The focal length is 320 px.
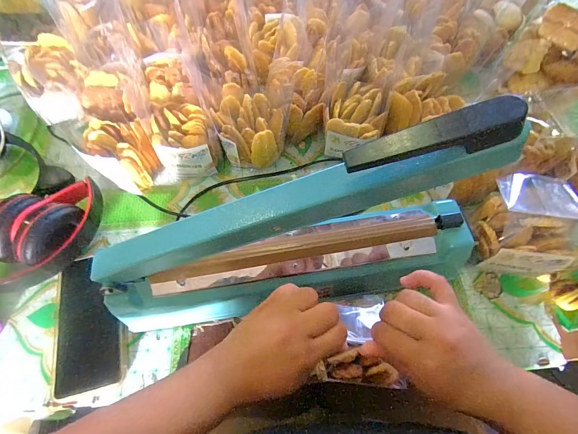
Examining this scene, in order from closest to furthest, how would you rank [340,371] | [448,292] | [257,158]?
[448,292] < [340,371] < [257,158]

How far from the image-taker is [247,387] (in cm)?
23.5

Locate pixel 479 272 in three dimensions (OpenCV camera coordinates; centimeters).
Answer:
(23.7, 6.9, 39.9)

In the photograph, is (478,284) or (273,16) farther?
(273,16)

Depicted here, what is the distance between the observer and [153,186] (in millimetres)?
478

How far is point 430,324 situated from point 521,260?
0.18 m

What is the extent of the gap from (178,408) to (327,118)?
361 millimetres

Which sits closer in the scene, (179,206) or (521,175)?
(521,175)

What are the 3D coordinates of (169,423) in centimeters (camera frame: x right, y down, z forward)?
(-8.5, 14.7, 22.8)

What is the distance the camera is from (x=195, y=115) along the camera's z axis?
0.43m

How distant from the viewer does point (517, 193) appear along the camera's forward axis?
351 mm

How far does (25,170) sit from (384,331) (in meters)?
0.57

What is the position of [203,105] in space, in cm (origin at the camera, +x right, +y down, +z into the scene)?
(-11.8, -15.4, 44.3)

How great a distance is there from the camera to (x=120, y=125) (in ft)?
1.43

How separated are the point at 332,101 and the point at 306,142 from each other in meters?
0.09

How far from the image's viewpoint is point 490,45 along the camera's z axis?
49.0 centimetres

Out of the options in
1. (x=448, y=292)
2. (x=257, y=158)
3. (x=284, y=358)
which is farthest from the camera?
(x=257, y=158)

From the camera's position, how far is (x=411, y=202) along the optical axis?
0.45 m

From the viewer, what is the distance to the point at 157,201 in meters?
0.47

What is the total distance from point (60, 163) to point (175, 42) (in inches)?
10.19

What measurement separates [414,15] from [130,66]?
42.6 cm

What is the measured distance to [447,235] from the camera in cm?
33.9

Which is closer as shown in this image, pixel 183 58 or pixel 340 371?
pixel 340 371
